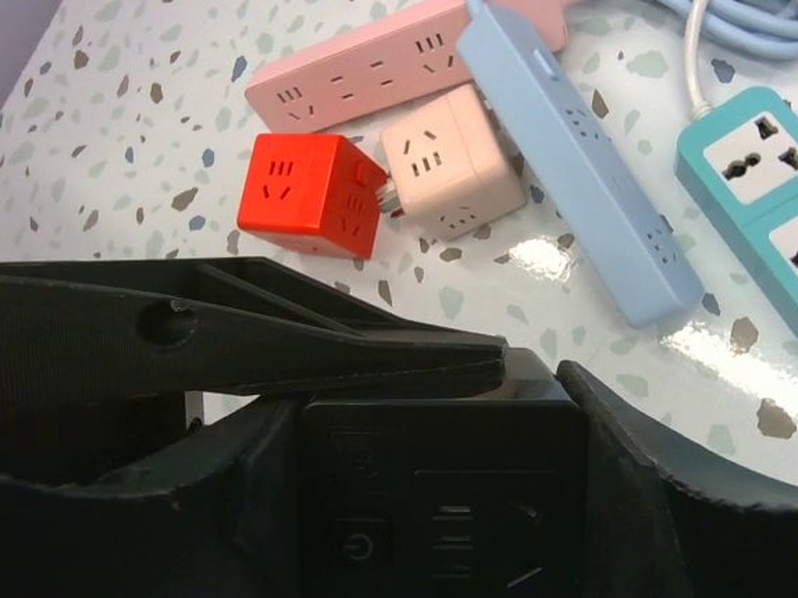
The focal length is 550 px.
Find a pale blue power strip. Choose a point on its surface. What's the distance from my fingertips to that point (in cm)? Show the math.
Where the fingertips would meet: at (442, 374), depth ~ 14.9 cm
Pale blue power strip: at (626, 238), depth ~ 24.0 cm
Forward = object depth - fingertip depth = 24.0 - 14.9 = 9.1 cm
Right of the fingertips ~ 8.0 cm
Down from the fingertips ~ -4.9 cm
Distance = sqrt(forward**2 + right**2 + down**2) = sqrt(9.1**2 + 8.0**2 + (-4.9)**2) = 13.1 cm
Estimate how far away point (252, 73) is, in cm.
41.1
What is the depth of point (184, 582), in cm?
6.5
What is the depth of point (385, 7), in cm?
37.5
